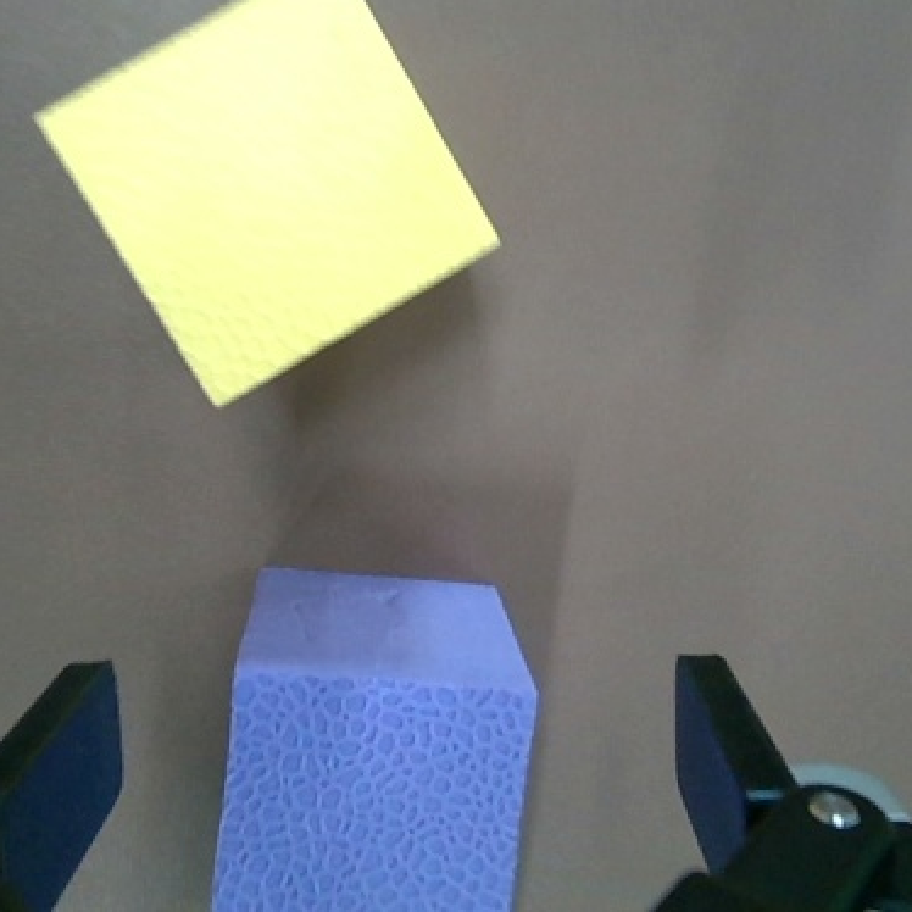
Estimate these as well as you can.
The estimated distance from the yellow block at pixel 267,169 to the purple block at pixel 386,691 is 4 inches.
